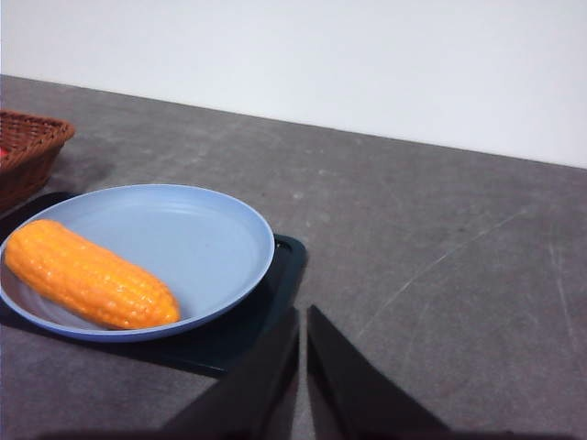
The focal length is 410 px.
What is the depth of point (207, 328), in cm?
28.9
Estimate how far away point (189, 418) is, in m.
0.068
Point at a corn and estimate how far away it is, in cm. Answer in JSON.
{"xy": [88, 276], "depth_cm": 26.4}
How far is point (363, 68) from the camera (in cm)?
67.0
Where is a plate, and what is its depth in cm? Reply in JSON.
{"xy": [212, 238], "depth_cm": 37.2}
